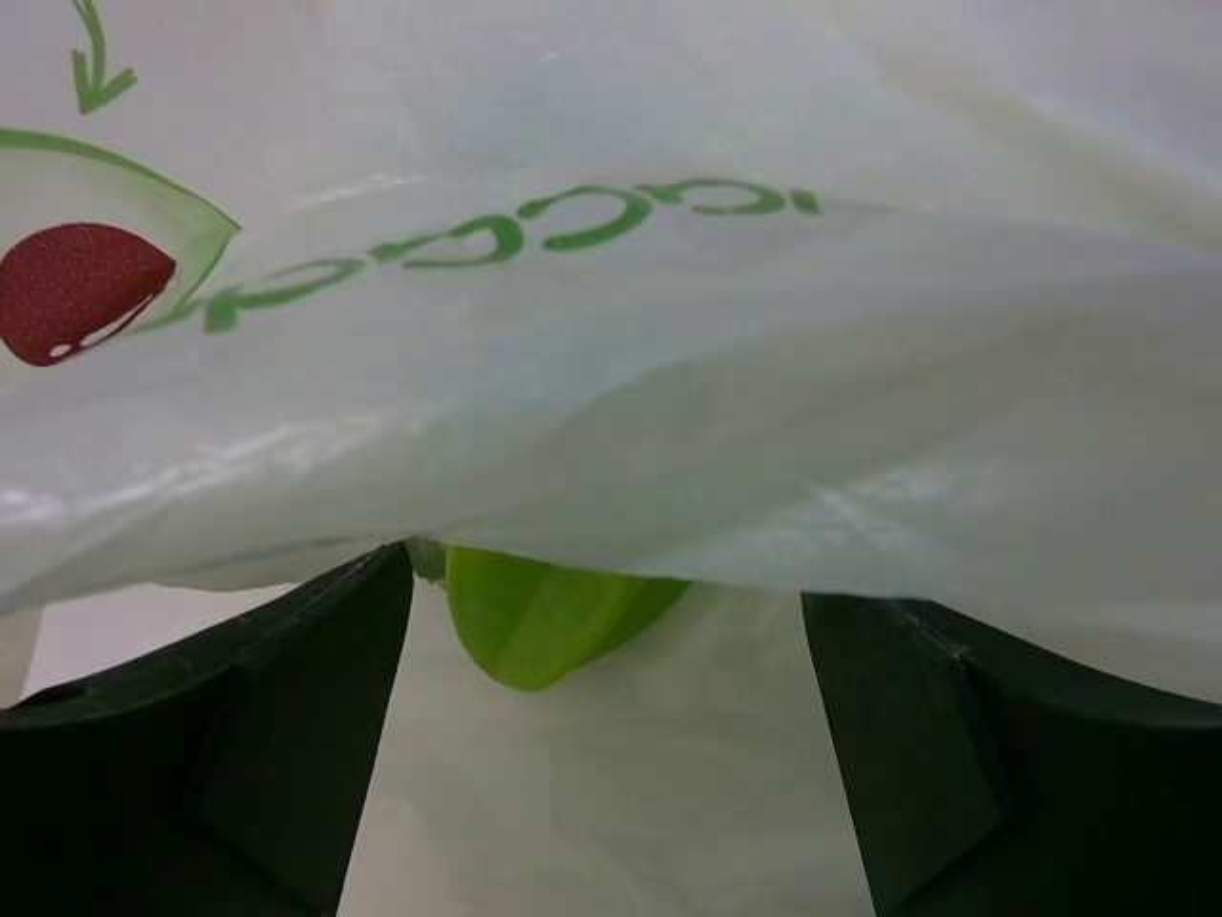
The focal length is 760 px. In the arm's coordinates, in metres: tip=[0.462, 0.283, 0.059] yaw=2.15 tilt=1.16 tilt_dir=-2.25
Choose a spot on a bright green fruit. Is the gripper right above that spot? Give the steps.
Bright green fruit: at (545, 612)
Going straight down, the gripper lands at: (724, 570)
Gap right in the picture ≈ -0.037 m
Gap up in the picture ≈ -0.011 m
Picture right, in the arm's axes = (cos(yaw), sin(yaw)) = (cos(2.15), sin(2.15)) = (-0.547, 0.837)
Picture up, in the arm's axes = (-sin(yaw), cos(yaw)) = (-0.837, -0.547)
Move = gap right * picture right + gap up * picture up = -0.037 * (-0.547, 0.837) + (-0.011) * (-0.837, -0.547) = (0.029, -0.025) m
New position = tip + move = (0.462, 0.283) + (0.029, -0.025) = (0.491, 0.258) m
Distance to move = sqrt(0.029^2 + (-0.025)^2) = 0.038 m
Lined up (within 0.02 m)? 0.038 >= 0.02, so no
